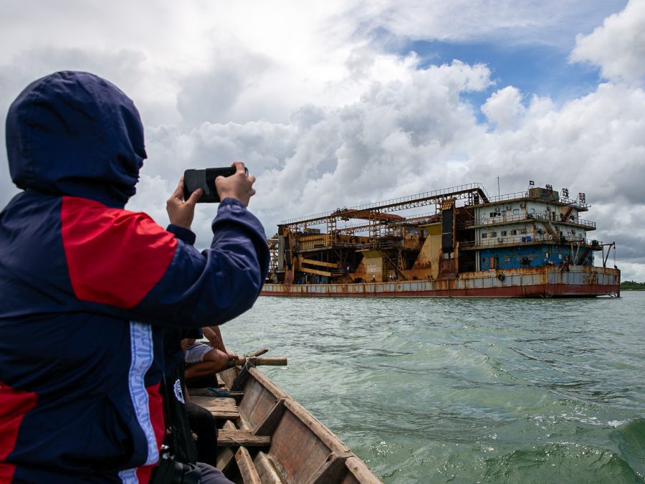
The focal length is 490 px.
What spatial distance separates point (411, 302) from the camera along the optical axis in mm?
34533

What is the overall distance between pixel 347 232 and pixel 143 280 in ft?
180

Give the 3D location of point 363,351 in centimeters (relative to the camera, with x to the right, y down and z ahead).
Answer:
(107, 287, 1277)

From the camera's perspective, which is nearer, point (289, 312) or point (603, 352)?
point (603, 352)

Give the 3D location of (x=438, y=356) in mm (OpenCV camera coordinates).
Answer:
(2818, 2765, 11918)

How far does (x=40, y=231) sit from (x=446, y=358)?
1142cm

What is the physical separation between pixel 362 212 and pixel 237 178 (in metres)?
48.8

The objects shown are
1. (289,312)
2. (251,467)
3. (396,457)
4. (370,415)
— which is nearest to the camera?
(251,467)

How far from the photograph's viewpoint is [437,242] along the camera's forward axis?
4329 centimetres

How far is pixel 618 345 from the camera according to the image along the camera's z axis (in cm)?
1332

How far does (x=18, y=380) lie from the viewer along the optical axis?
1.08 metres

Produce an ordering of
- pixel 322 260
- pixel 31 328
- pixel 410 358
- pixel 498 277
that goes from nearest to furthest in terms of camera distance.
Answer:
pixel 31 328, pixel 410 358, pixel 498 277, pixel 322 260

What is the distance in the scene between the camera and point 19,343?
1.07m

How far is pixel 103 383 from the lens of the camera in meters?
1.12

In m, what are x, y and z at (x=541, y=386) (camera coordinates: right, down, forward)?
(3.77, 2.50, 8.53)

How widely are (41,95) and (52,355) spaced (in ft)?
2.05

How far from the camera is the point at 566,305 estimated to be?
1126 inches

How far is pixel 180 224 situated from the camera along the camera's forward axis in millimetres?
1696

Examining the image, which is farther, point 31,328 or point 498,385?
point 498,385

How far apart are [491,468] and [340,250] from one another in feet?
163

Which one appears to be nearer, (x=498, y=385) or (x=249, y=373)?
(x=249, y=373)

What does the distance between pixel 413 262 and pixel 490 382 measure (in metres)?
40.9

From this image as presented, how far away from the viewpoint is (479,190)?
40.3 metres
